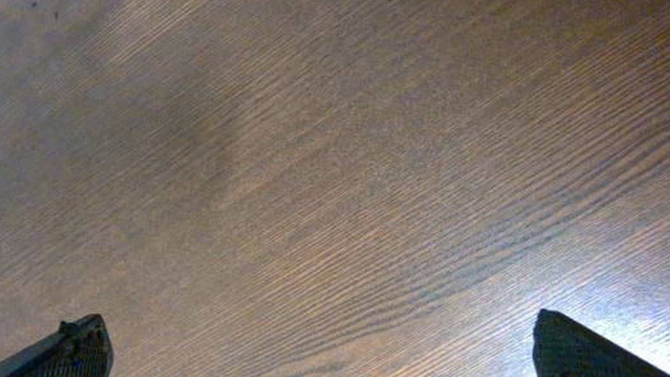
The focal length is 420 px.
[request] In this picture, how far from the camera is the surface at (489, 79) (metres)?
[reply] 0.285 metres
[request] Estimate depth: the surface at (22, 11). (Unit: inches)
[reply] 12.9 inches
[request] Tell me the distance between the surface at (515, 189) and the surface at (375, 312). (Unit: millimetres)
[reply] 121 millimetres
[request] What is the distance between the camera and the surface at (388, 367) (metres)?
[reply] 0.277 metres
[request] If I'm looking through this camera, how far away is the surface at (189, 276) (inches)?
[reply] 11.6 inches
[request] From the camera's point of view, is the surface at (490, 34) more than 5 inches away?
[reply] Yes
